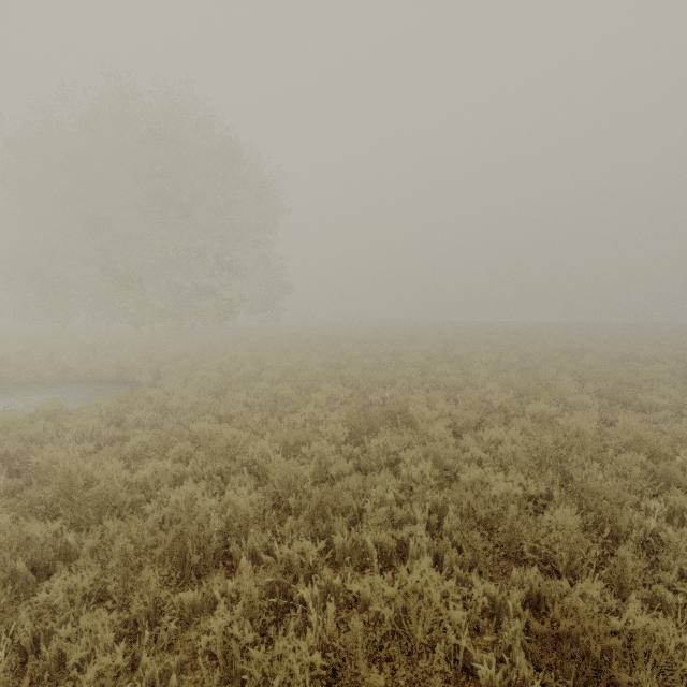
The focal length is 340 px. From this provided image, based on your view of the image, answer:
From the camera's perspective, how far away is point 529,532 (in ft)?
13.4

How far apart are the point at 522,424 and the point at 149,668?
7.03 meters

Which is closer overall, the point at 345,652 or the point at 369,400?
the point at 345,652

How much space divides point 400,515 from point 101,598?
3.47m

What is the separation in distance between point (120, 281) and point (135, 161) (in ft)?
27.5

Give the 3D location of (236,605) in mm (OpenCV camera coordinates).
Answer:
(-934, 2295, 3004)

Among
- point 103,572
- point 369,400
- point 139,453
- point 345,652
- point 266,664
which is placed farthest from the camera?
point 369,400

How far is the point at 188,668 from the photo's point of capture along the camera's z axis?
2.88 metres

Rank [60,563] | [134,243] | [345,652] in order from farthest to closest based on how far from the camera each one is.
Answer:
[134,243] → [60,563] → [345,652]

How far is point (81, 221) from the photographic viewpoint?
75.7 feet

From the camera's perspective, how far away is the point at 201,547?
3.82m

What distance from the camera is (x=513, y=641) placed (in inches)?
116

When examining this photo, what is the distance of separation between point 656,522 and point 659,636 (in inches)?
97.9

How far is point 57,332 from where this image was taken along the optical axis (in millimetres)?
30109

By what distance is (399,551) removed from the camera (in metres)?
4.21

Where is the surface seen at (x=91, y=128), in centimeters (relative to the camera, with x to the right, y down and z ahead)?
(-1562, -1335, 2131)

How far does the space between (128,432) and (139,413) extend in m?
0.55

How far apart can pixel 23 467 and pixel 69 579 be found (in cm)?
348

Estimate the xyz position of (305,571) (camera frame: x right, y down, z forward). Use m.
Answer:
(-0.41, 2.45, 3.70)

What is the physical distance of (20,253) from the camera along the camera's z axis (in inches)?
1053

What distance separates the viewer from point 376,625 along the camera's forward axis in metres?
3.10

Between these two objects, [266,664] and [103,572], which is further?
[103,572]

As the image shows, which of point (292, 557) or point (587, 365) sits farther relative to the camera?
point (587, 365)
